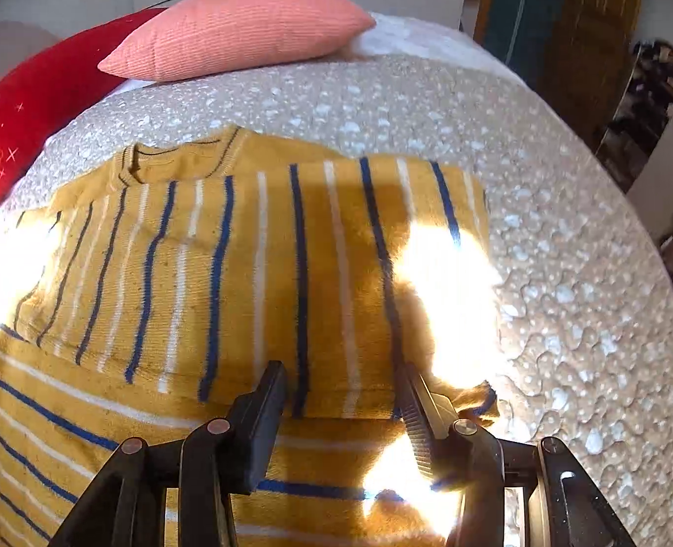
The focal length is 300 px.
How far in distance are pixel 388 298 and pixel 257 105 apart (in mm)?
268

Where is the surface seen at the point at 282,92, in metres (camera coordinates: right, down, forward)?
(-0.062, -0.208, 0.300)

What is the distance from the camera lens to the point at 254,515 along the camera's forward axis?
88 millimetres

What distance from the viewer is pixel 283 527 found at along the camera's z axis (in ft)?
0.28

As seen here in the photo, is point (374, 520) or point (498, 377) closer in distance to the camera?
point (374, 520)

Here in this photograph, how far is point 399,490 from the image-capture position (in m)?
0.10

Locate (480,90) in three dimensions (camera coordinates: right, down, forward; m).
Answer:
(0.200, -0.261, 0.336)

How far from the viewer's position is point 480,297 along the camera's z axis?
13.1 centimetres

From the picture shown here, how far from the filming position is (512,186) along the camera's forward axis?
21.3 cm

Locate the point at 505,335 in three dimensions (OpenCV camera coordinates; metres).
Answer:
(0.090, 0.032, 0.142)

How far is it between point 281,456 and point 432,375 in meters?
0.07

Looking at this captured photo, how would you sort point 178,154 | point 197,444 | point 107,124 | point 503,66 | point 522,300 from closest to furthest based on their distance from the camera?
point 197,444, point 522,300, point 178,154, point 107,124, point 503,66

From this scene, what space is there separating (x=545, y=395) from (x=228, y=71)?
20.80 inches

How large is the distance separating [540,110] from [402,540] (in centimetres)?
51.5

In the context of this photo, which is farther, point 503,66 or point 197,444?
point 503,66

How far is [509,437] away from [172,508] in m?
0.16

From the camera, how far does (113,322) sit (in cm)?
12.9

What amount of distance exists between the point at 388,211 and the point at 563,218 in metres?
0.17

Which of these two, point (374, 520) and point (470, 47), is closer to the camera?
point (374, 520)

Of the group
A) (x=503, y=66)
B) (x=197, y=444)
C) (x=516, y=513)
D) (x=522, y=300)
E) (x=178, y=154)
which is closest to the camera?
(x=197, y=444)

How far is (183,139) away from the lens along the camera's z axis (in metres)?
0.25

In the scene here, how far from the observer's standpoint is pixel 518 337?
0.14m

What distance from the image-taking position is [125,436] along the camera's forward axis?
0.10 meters
